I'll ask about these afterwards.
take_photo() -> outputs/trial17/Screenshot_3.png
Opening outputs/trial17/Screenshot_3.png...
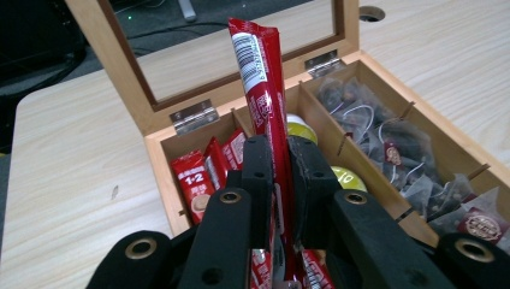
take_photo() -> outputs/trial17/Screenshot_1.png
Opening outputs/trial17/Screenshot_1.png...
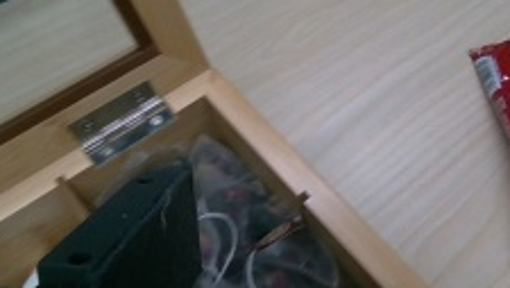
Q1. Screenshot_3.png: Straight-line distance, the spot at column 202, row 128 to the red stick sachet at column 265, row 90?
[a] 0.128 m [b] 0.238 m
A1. a

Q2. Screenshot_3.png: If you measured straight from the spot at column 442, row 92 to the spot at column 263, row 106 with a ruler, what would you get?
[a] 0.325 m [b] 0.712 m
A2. a

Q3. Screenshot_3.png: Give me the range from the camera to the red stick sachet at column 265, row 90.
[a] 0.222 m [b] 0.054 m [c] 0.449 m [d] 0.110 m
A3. d

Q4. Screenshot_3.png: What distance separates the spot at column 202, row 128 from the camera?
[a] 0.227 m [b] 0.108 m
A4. a

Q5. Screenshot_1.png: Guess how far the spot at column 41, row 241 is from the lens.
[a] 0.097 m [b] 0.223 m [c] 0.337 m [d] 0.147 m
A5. b

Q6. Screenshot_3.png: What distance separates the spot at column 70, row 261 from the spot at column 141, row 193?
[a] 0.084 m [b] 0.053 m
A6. a

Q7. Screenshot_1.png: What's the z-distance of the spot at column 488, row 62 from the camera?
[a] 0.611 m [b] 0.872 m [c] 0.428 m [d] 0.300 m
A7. d

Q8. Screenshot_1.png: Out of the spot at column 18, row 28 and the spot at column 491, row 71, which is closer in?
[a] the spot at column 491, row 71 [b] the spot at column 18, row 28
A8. a

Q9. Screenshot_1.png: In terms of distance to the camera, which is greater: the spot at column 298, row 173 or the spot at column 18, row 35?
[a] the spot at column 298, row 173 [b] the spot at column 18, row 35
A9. b

